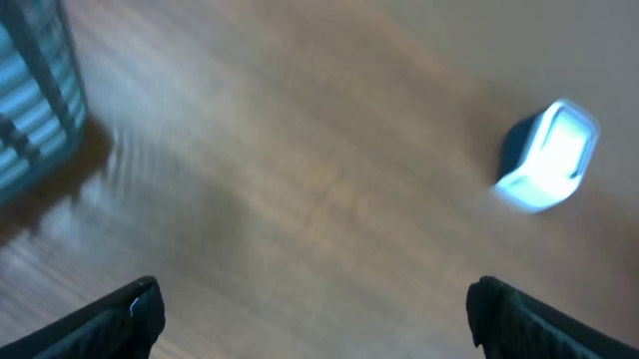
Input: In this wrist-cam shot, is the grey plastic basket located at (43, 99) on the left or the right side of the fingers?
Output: My answer: left.
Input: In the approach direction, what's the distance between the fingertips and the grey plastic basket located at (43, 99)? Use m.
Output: The grey plastic basket located at (43, 99): 0.124 meters.
